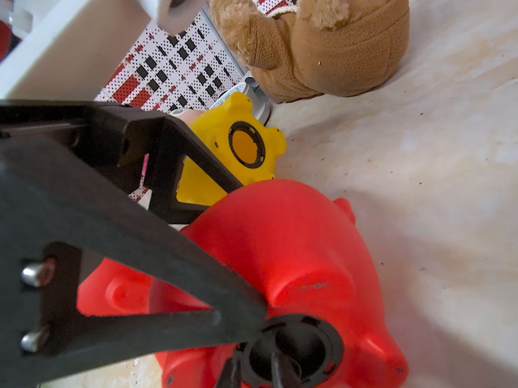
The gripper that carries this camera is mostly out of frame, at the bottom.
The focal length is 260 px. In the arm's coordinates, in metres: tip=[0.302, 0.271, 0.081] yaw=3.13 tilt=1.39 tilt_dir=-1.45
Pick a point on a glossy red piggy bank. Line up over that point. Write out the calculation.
Glossy red piggy bank: pixel (282, 235)
Spot straight below the gripper: (253, 378)
Gap right in the image ≈ 0.030 m
Gap up in the image ≈ 0.030 m
Image right, in the arm's axes = (cos(yaw), sin(yaw)) = (cos(3.13), sin(3.13)) = (-1.000, 0.012)
Image up, in the arm's axes = (-sin(yaw), cos(yaw)) = (-0.012, -1.000)
Move = gap right * image right + gap up * image up = 0.030 * (-1.000, 0.012) + 0.030 * (-0.012, -1.000) = (-0.030, -0.030) m
New position = tip + move = (0.302, 0.271) + (-0.030, -0.030) = (0.272, 0.241) m
Distance to move = sqrt((-0.030)^2 + (-0.030)^2) = 0.042 m
Lined up already (within 0.02 m)? 0.042 >= 0.02, so no
